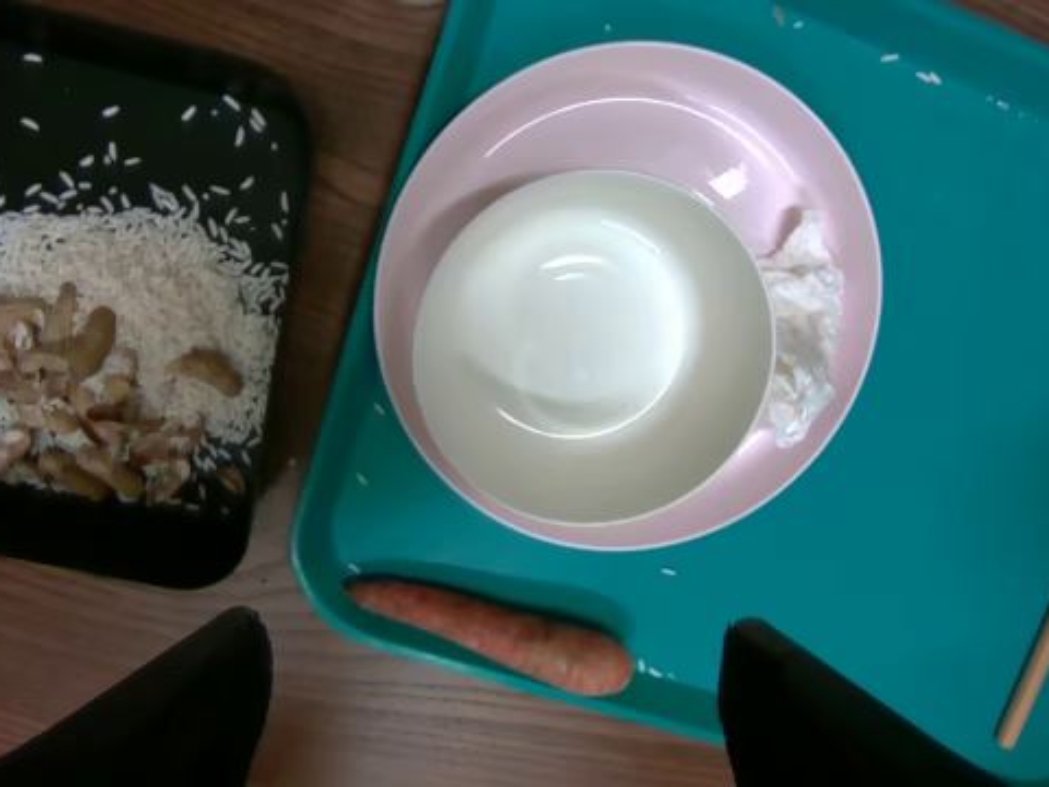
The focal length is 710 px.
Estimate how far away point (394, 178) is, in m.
0.266
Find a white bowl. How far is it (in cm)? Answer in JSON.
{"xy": [595, 329], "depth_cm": 27.6}
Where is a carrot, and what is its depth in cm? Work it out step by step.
Pixel: (556, 652)
Endpoints: (351, 583), (631, 677)
Size in the image = sqrt((631 - 351)^2 + (677 - 583)^2) = 295 px
Real size ≈ 12.4 cm
Depth = focal length * real size / size in the image = 710 * 12.4 / 295 = 29.8 cm
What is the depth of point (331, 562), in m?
0.300
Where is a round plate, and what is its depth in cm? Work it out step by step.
Pixel: (658, 110)
Endpoints: (376, 296), (879, 296)
Size in the image = 879 - 376 = 503 px
Real size ≈ 18.5 cm
Depth = focal length * real size / size in the image = 710 * 18.5 / 503 = 26.1 cm
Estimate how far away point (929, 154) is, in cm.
26.8
